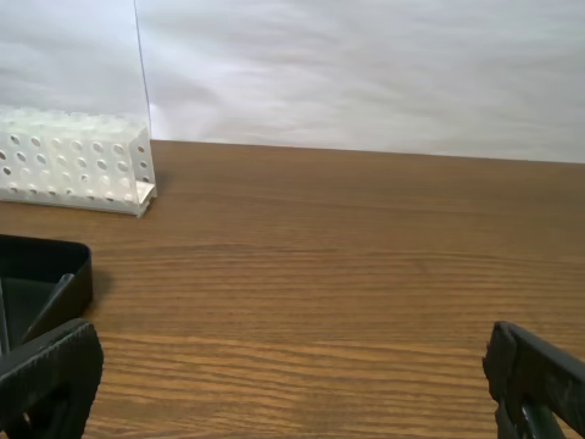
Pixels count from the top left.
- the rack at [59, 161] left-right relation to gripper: left
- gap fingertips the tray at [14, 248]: 13 inches
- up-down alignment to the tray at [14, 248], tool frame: down: 4 inches
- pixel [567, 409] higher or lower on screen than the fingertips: lower
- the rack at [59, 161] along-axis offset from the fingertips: 13 inches
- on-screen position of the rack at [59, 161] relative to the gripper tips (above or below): above
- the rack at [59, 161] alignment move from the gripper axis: left: 10 inches / down: 3 inches
